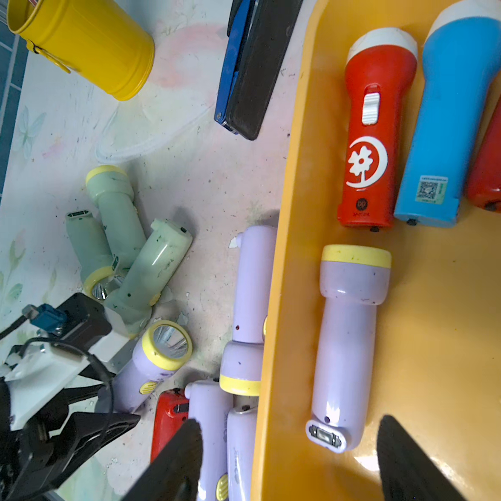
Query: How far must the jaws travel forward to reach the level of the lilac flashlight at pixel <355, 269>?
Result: roughly 4in
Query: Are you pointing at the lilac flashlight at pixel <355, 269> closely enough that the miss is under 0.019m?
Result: no
